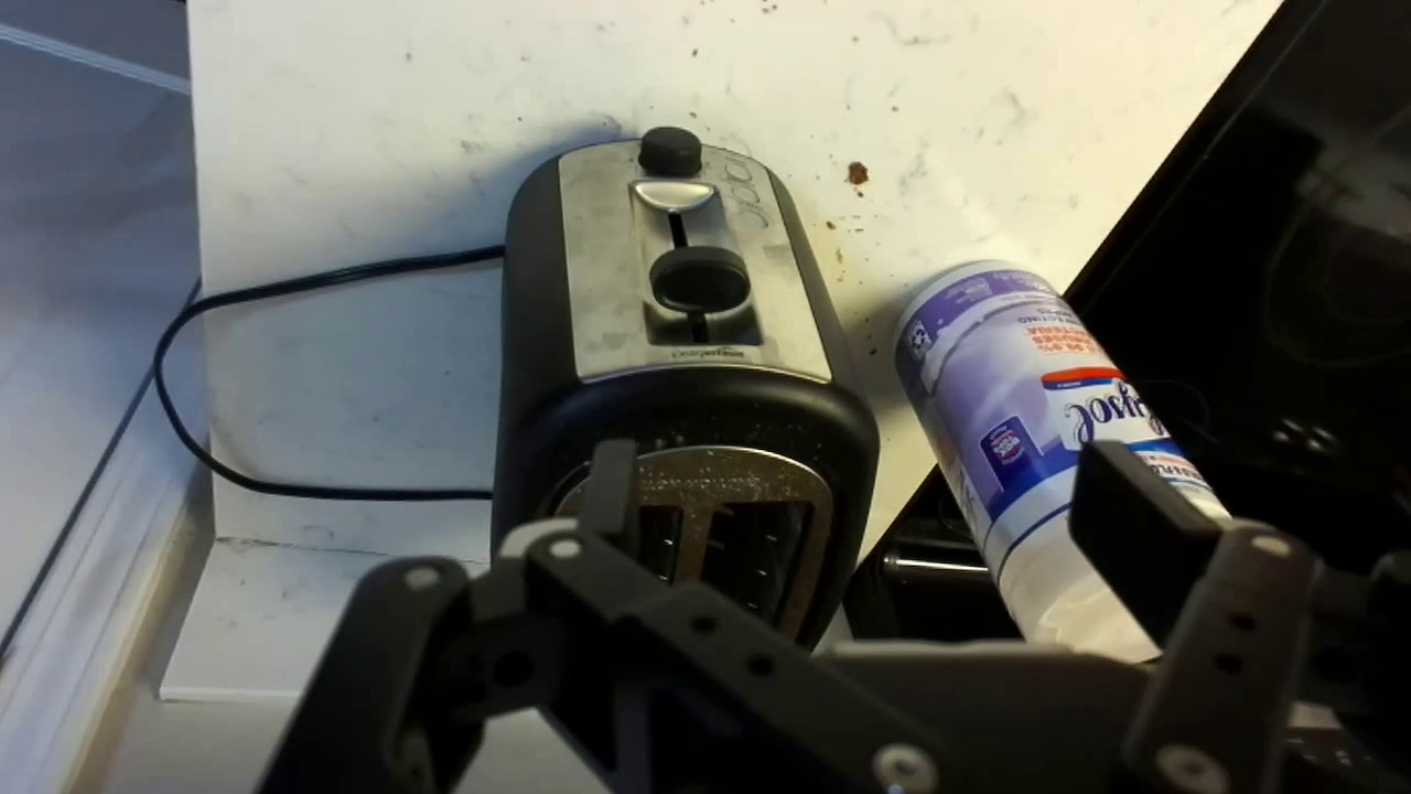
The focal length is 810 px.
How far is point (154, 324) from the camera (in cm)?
69.7
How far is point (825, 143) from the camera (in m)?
0.41
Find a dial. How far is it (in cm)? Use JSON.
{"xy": [671, 151], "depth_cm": 35.5}
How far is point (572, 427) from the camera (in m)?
0.28
